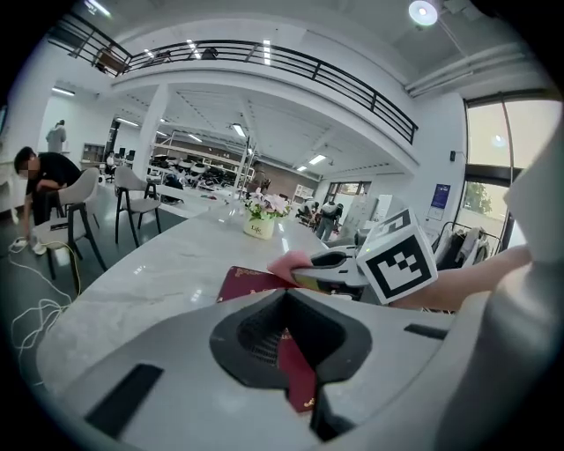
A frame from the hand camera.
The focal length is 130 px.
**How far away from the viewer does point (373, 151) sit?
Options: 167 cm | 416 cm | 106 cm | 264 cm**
264 cm

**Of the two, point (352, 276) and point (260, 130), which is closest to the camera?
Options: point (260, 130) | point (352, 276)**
point (352, 276)

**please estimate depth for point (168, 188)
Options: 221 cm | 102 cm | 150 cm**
221 cm

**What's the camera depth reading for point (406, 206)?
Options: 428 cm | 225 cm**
225 cm

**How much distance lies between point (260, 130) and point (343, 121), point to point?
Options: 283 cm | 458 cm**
283 cm

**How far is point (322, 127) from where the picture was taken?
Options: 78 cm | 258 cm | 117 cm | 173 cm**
258 cm

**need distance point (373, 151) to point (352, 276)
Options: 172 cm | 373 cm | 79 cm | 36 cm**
373 cm

